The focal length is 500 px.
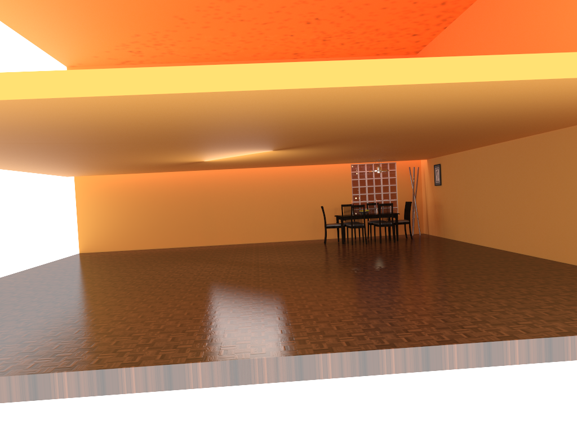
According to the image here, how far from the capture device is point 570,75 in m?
3.29

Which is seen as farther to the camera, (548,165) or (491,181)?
(491,181)

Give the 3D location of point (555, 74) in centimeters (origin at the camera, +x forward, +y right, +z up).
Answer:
(328, 176, 94)

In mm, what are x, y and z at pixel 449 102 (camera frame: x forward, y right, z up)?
(3973, 1284, 907)

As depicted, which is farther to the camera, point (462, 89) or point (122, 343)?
point (122, 343)

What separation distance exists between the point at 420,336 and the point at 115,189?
30.7ft

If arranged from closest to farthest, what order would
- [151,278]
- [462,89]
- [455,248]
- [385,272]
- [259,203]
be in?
1. [462,89]
2. [385,272]
3. [151,278]
4. [455,248]
5. [259,203]

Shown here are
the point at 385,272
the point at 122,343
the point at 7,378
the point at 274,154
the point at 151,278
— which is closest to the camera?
the point at 7,378

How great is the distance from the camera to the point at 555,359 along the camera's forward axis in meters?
3.35

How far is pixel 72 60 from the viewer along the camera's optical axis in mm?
10694

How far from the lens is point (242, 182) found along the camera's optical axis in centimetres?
1153

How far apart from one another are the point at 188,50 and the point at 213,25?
1.57 metres

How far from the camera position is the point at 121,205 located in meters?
11.4

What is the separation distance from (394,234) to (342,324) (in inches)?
268

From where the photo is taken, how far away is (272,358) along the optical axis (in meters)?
3.23

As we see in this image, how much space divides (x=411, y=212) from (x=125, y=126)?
341 inches

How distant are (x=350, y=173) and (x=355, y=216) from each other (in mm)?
1876

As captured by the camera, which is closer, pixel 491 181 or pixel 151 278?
pixel 151 278

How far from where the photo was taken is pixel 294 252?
9.28 m

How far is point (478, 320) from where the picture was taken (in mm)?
3868

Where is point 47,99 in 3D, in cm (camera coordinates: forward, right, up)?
(312, -151, 73)

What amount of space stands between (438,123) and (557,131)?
7.44 ft

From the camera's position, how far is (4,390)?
123 inches
